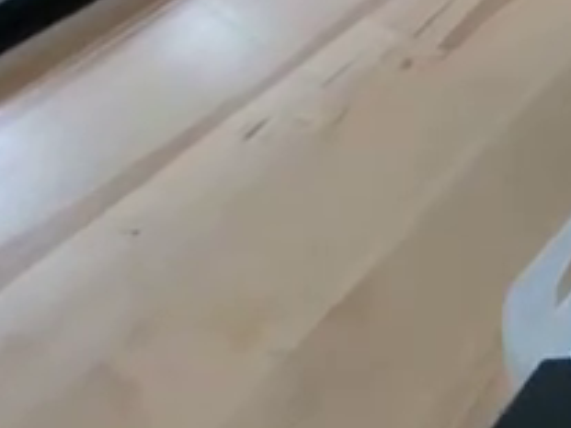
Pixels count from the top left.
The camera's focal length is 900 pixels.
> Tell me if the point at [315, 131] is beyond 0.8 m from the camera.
no
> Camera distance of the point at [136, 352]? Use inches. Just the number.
11.4
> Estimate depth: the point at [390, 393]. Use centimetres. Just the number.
26.9
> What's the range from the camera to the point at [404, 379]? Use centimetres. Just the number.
27.2
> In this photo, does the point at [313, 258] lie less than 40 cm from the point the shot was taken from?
yes
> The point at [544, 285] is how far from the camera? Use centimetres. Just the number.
21.0
